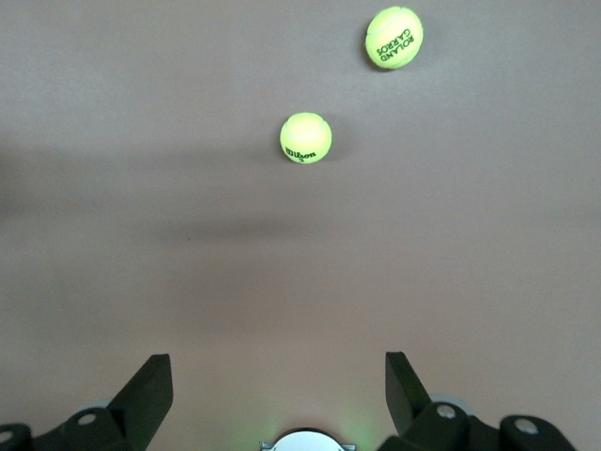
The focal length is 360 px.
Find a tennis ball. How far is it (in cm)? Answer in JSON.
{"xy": [395, 32], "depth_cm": 41.6}
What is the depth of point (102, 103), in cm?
51.4
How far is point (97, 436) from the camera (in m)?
0.096
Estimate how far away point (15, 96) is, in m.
0.516
